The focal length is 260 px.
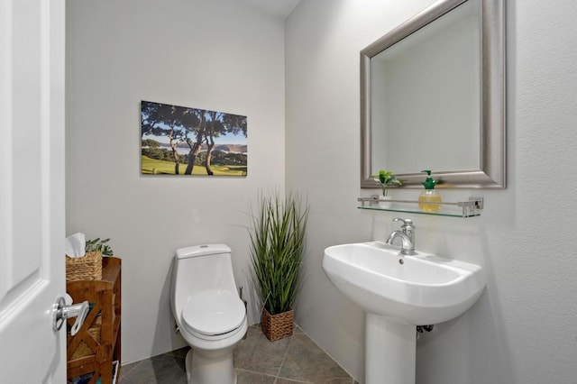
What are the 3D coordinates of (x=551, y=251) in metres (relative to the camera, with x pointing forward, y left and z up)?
(0.85, -0.86, -0.19)

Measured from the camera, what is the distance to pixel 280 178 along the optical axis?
7.86 feet

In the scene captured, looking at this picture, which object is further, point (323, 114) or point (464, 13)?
point (323, 114)

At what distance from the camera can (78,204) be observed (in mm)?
1648

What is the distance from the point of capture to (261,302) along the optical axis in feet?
7.46

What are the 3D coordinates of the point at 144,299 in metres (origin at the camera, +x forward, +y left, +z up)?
(1.84, 1.01, -0.76)

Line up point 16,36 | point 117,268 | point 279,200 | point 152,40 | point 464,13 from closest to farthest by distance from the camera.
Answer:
point 16,36
point 464,13
point 117,268
point 152,40
point 279,200

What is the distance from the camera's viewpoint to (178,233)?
6.43 ft

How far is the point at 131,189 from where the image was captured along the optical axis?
5.93ft

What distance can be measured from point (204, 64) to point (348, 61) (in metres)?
1.11

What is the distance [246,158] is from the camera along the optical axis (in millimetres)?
2215

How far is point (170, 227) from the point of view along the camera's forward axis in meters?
1.93

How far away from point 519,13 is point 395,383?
1490 mm

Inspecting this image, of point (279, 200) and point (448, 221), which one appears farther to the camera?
point (279, 200)

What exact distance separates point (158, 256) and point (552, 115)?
2.20 metres

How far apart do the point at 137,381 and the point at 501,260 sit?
206cm

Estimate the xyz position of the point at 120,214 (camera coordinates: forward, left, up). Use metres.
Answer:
(1.77, 1.14, -0.16)

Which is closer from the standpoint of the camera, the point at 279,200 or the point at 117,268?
the point at 117,268

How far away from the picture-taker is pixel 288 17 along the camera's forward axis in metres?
2.33

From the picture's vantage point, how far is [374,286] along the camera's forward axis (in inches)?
36.4

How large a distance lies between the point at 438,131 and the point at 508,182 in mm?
384

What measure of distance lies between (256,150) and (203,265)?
1.03 meters

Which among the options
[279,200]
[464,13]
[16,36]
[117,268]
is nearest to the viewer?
[16,36]
